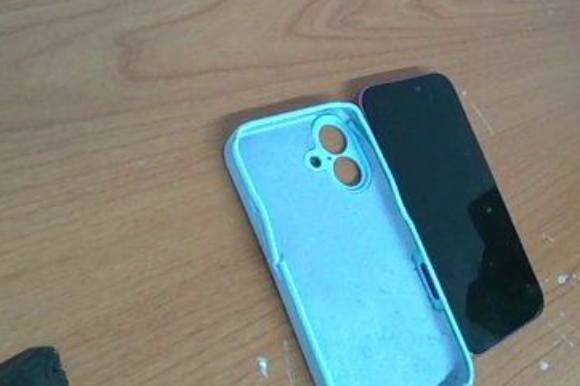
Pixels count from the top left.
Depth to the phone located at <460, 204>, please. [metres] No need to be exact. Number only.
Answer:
0.33
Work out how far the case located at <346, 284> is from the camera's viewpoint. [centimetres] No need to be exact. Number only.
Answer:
28
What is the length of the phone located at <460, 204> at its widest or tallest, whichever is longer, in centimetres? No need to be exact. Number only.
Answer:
14
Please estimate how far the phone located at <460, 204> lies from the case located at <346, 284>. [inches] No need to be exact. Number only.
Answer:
3
